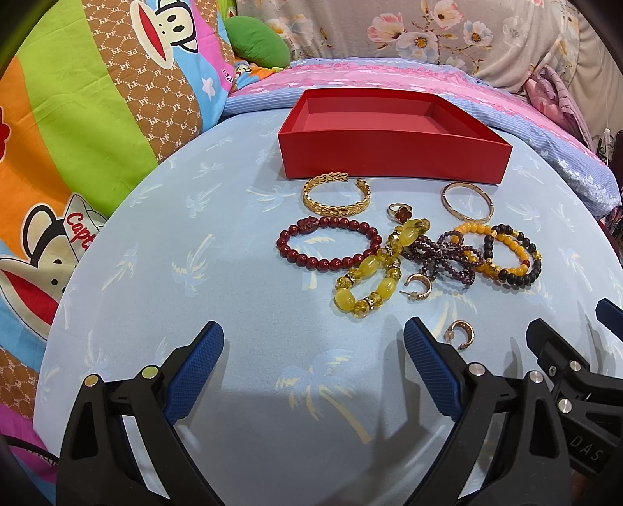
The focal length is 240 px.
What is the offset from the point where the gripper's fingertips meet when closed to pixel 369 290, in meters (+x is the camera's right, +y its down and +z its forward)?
(0.035, -0.012, 0.011)

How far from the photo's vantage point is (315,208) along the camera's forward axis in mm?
193

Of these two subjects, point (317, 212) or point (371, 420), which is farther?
point (317, 212)

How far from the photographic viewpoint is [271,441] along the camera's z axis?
8.7 centimetres

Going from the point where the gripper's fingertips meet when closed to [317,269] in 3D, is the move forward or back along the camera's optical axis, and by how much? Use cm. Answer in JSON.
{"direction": "forward", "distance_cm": 2.5}

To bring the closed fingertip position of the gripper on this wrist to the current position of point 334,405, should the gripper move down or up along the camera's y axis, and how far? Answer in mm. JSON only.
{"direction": "down", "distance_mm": 39}

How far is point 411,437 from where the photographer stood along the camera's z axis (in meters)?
0.081

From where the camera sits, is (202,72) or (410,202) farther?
(202,72)

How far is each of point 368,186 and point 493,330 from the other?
0.496 feet

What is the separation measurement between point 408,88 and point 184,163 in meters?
0.489

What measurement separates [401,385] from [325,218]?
127 millimetres

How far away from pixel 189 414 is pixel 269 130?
37.5cm

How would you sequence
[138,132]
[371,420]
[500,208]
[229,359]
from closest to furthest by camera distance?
[371,420] → [229,359] → [500,208] → [138,132]

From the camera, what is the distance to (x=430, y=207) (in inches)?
7.33

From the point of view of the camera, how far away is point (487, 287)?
129 mm

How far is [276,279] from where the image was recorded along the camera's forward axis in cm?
15.3

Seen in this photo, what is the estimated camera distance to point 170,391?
0.198 ft

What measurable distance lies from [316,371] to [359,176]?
18.0cm

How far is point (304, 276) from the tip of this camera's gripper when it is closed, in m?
0.030

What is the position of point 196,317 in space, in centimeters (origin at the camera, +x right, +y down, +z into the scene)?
(-7.4, 4.2, 13.8)

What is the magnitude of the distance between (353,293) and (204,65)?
0.545 meters

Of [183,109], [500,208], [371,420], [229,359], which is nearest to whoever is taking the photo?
[371,420]

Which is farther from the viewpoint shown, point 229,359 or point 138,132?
point 138,132

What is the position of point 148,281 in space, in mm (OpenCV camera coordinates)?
(-131, 24, 160)

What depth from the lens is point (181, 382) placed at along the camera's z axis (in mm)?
68

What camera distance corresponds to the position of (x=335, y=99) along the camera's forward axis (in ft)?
1.164

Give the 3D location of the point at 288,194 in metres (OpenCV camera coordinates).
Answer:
(-0.021, -0.054, 0.214)
